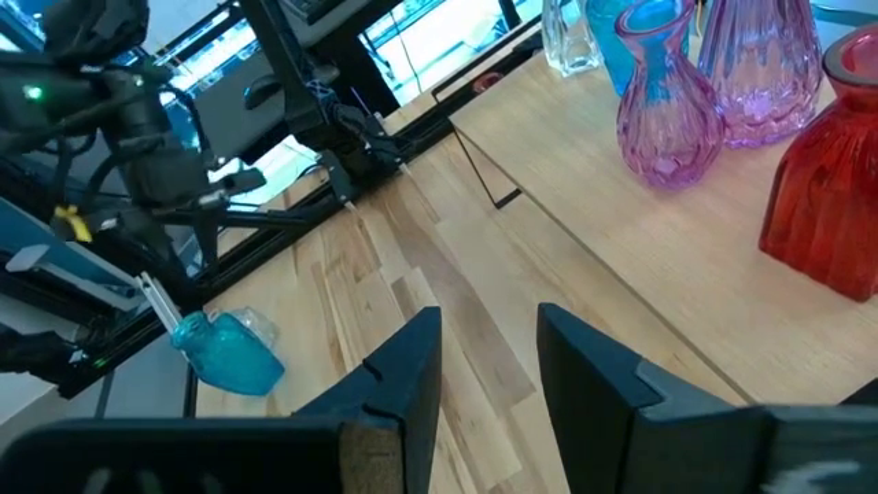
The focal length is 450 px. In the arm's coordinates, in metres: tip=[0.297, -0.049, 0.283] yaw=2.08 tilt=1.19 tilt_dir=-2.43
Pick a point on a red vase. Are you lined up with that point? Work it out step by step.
Red vase: pixel (818, 238)
Going straight down, the gripper lands at: (617, 492)
Error right in the picture ≈ 0.119 m
Error up in the picture ≈ 0.081 m
Picture right, in the arm's axes = (cos(yaw), sin(yaw)) = (cos(2.08), sin(2.08)) = (-0.487, 0.873)
Picture up, in the arm's axes = (-sin(yaw), cos(yaw)) = (-0.873, -0.487)
Move = error right * picture right + error up * picture up = 0.119 * (-0.487, 0.873) + 0.081 * (-0.873, -0.487) = (-0.129, 0.064) m
Target = tip + move = (0.297, -0.049) + (-0.129, 0.064) = (0.168, 0.015) m
Distance to move = sqrt((-0.129)^2 + 0.064^2) = 0.144 m
Lined up (within 0.02 m)? 0.144 >= 0.02, so no
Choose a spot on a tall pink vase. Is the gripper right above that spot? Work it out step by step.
Tall pink vase: pixel (760, 47)
Going straight down, the gripper lands at: (617, 492)
Error right in the picture ≈ 0.143 m
Error up in the picture ≈ 0.189 m
Picture right, in the arm's axes = (cos(yaw), sin(yaw)) = (cos(2.08), sin(2.08)) = (-0.487, 0.873)
Picture up, in the arm's axes = (-sin(yaw), cos(yaw)) = (-0.873, -0.487)
Move = error right * picture right + error up * picture up = 0.143 * (-0.487, 0.873) + 0.189 * (-0.873, -0.487) = (-0.235, 0.033) m
Target = tip + move = (0.297, -0.049) + (-0.235, 0.033) = (0.062, -0.016) m
Distance to move = sqrt((-0.235)^2 + 0.033^2) = 0.237 m
Lined up (within 0.02 m)? 0.237 >= 0.02, so no
